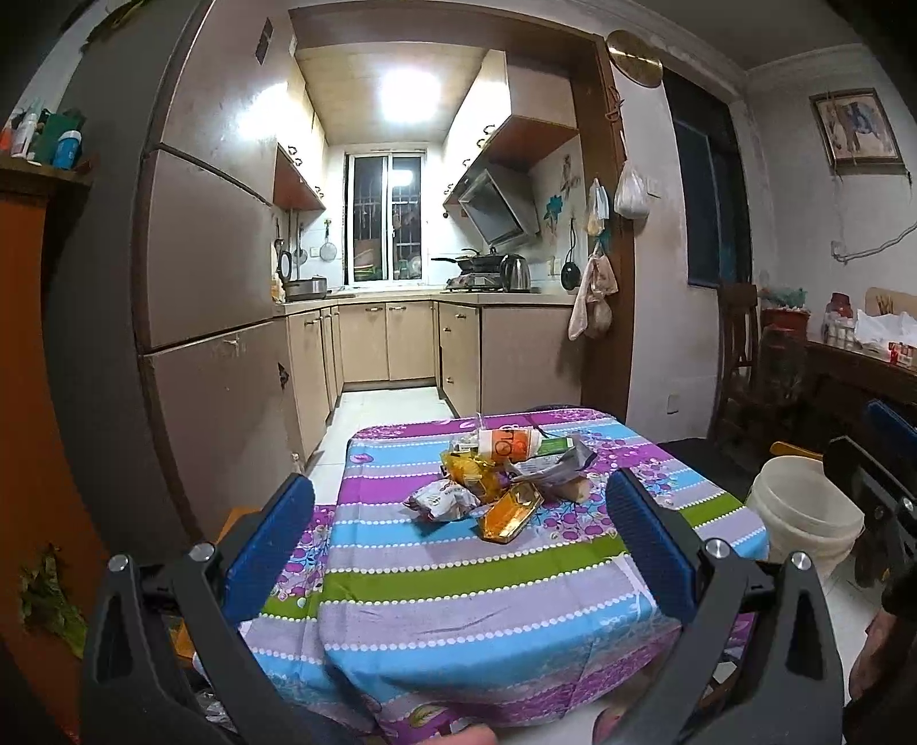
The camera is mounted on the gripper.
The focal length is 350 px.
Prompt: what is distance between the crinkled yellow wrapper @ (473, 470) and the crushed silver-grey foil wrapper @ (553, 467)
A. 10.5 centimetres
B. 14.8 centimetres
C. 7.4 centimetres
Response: A

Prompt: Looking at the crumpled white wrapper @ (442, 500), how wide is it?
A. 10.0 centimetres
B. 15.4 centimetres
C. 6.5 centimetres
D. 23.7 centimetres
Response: C

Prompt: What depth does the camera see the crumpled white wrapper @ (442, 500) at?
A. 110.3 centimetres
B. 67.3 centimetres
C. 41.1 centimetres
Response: C

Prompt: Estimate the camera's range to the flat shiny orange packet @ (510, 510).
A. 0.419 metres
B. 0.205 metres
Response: A

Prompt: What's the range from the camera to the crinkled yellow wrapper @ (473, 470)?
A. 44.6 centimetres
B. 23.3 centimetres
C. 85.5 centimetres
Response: A

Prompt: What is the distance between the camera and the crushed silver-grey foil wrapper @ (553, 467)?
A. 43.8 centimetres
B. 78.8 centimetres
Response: A

